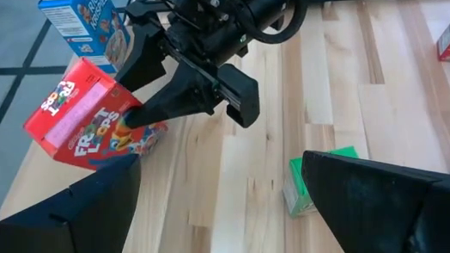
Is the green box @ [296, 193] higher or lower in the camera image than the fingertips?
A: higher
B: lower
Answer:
B
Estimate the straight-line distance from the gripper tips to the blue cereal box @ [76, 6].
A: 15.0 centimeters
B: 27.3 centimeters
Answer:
B
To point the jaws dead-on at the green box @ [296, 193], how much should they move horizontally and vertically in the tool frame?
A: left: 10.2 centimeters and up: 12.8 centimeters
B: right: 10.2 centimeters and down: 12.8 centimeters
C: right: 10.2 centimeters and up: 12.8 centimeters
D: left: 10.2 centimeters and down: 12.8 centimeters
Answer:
B
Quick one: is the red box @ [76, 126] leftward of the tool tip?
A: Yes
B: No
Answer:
A
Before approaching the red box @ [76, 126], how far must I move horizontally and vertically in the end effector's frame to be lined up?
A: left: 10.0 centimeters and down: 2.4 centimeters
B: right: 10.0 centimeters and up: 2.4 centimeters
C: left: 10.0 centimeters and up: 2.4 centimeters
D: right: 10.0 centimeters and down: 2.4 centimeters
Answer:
A
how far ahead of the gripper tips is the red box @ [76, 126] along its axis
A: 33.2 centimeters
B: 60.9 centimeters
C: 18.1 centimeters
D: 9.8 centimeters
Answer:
D
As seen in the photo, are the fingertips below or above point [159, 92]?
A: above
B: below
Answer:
B
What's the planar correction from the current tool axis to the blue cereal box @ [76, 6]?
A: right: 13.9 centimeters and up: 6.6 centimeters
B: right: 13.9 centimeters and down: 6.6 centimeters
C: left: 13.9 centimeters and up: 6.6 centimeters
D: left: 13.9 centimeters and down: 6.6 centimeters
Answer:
C
